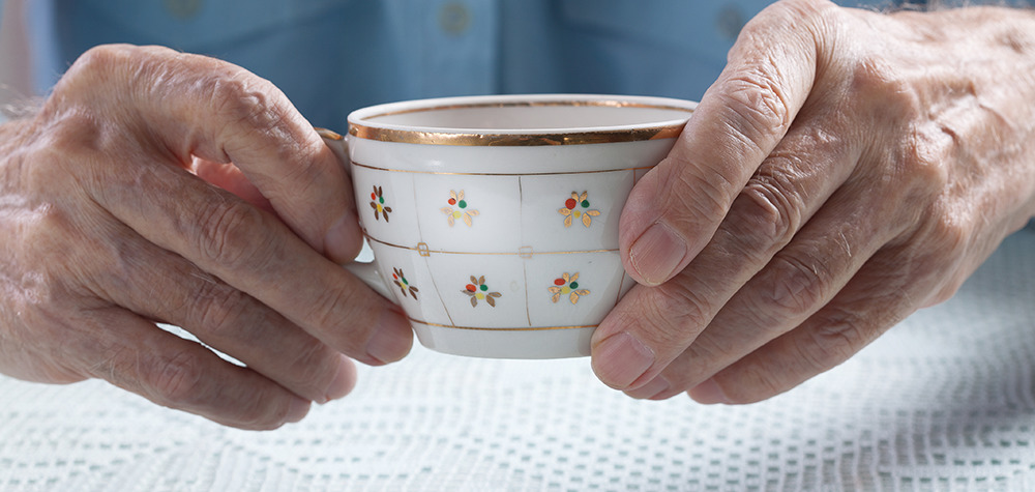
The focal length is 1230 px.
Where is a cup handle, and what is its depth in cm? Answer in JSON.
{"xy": [355, 266], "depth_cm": 33.6}
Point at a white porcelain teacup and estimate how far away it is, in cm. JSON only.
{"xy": [501, 212], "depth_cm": 28.1}
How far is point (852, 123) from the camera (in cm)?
31.1
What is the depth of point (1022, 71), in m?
0.393
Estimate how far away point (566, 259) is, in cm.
28.7
